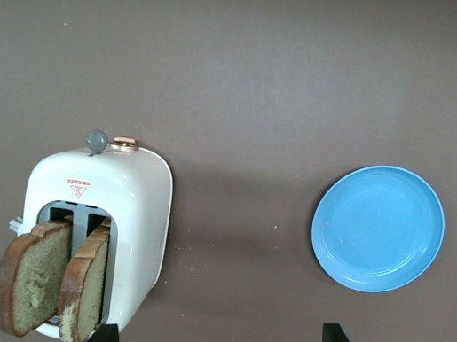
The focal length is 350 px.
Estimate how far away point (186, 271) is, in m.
0.551
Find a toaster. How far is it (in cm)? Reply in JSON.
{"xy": [118, 181], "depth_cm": 36.1}
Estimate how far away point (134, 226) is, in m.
0.376
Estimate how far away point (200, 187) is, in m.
0.524
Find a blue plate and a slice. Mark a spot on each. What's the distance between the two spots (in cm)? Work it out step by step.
Blue plate: at (378, 223), depth: about 52.9 cm
Slice: at (33, 263), depth: about 32.8 cm
Gap in the image plane: about 41.1 cm
Depth gap = 52.9 - 32.8 = 20.1 cm
Total distance = sqrt(gap in the image plane^2 + depth gap^2) = sqrt(41.1^2 + 20.1^2) = 45.8 cm
